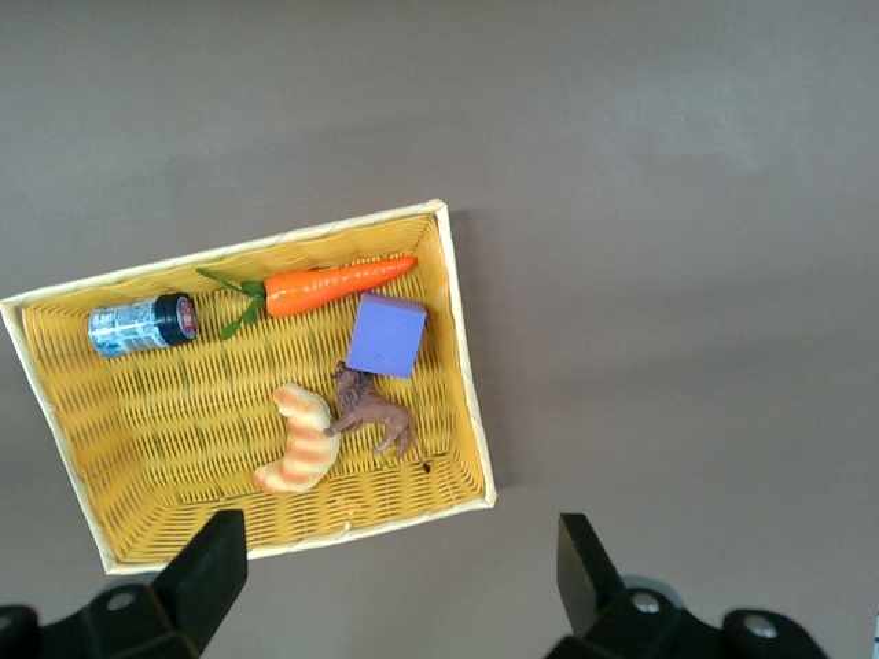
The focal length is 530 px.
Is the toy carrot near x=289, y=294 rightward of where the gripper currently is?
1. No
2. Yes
1. No
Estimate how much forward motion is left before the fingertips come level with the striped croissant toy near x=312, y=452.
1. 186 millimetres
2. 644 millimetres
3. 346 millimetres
3. 346 millimetres
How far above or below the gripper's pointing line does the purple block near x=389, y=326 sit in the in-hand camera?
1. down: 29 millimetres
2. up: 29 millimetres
2. up: 29 millimetres
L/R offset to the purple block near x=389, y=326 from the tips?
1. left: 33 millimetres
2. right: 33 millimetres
1. left: 33 millimetres
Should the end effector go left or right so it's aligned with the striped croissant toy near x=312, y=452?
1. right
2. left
2. left
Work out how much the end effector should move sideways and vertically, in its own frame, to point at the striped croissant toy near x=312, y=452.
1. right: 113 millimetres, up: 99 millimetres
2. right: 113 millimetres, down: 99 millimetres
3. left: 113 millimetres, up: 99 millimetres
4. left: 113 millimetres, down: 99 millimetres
4. left: 113 millimetres, down: 99 millimetres
